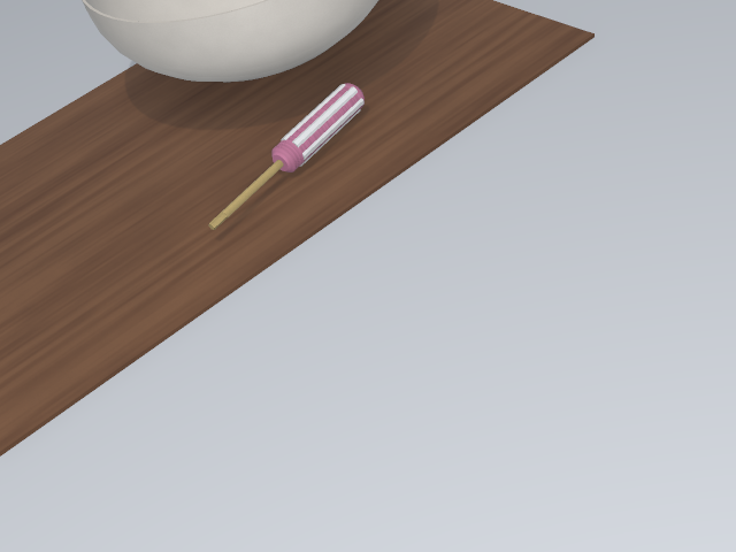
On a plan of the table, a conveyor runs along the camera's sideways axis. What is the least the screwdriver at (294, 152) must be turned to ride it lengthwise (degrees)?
53

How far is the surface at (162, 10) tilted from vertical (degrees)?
51

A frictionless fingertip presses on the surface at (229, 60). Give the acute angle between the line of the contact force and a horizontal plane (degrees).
24

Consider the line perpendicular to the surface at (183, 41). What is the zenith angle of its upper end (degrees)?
83

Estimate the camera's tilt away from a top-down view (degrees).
51

